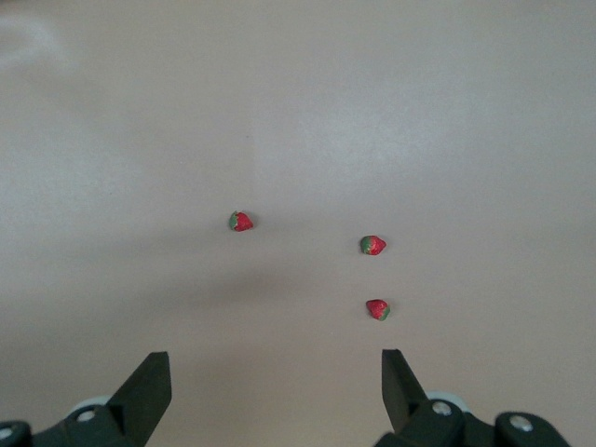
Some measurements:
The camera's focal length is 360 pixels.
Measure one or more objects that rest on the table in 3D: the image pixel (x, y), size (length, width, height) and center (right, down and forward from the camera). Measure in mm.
- red strawberry: [238, 222]; [34, 31, 18]; [-95, -2, 592] mm
- red strawberry: [370, 245]; [35, 31, 18]; [120, 35, 589] mm
- red strawberry: [379, 309]; [36, 30, 18]; [135, 146, 605] mm

